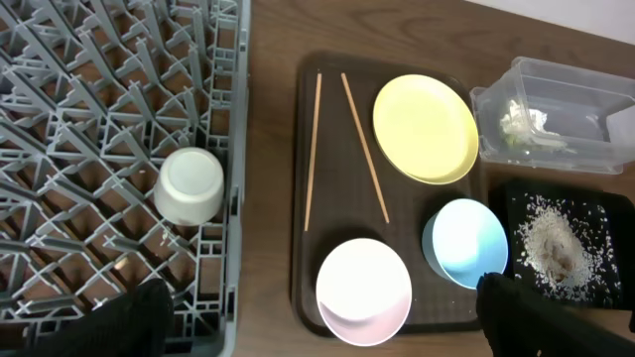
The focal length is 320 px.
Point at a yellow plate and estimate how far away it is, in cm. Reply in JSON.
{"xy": [427, 134], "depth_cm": 51.6}
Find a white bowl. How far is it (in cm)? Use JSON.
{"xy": [190, 182], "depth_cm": 30.4}
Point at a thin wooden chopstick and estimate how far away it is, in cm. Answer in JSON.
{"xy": [344, 80], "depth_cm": 50.3}
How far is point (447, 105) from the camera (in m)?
0.537
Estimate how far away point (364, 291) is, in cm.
41.5
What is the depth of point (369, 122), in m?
0.495
